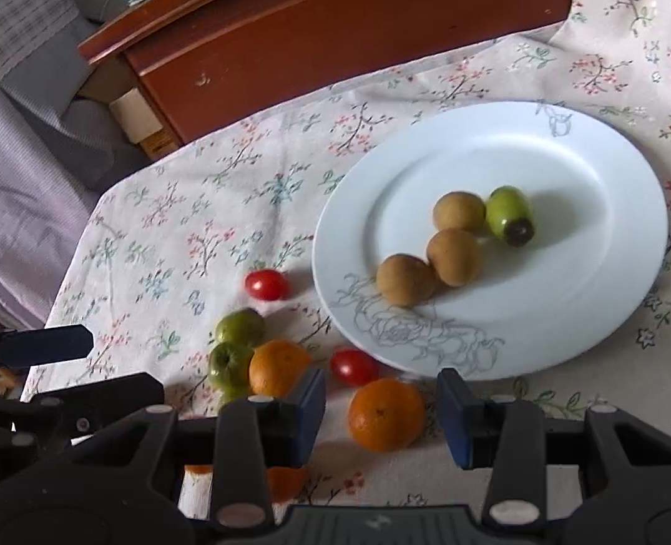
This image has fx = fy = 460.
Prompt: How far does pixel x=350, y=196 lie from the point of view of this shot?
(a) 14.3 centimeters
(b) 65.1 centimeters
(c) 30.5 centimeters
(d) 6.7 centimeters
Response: (c)

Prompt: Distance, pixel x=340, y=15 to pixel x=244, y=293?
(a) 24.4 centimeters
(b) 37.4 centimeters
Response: (a)

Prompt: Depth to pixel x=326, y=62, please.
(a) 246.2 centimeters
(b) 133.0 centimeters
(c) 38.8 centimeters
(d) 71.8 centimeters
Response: (c)

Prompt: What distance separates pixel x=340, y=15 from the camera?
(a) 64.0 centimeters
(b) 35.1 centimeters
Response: (b)

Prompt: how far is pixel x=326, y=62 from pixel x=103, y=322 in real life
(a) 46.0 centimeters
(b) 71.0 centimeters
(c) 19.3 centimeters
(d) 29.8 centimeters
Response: (d)

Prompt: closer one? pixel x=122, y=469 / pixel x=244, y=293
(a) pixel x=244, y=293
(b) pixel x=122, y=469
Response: (b)

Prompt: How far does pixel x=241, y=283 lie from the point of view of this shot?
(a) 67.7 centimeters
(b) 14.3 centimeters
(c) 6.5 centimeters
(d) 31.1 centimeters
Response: (d)

